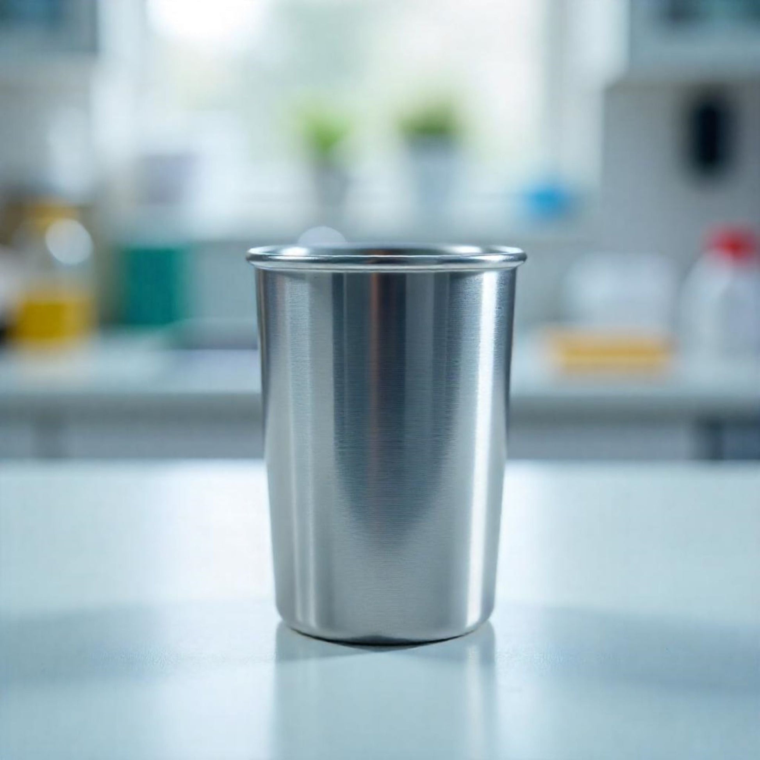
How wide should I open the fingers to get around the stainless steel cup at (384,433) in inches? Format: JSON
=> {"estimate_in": 3}
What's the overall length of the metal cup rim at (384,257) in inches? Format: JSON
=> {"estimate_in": 3}
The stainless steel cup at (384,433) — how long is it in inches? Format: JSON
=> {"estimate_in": 5}
